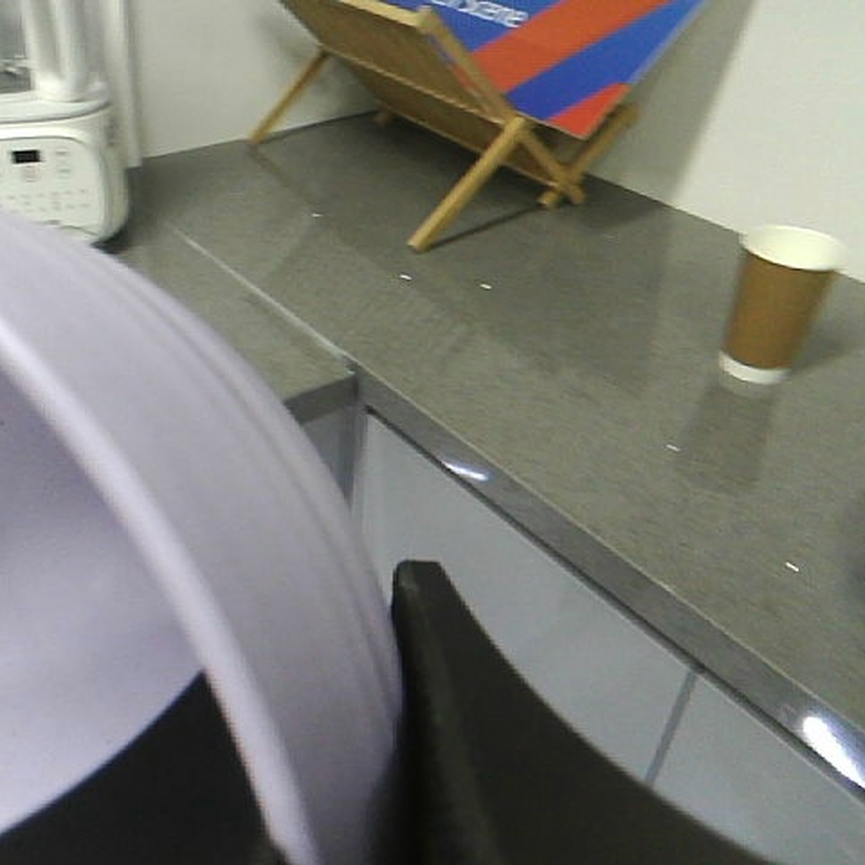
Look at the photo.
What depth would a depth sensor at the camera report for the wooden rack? From where the picture was taken, the wooden rack is about 113.5 cm away.
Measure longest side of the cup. Based on the photo, the length of the cup is estimated at 14.9 cm.
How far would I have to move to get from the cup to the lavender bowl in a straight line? Measured point to point, the cup and the lavender bowl are 77.9 cm apart.
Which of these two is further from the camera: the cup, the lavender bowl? Of the cup and the lavender bowl, the more distant from the viewpoint is the cup.
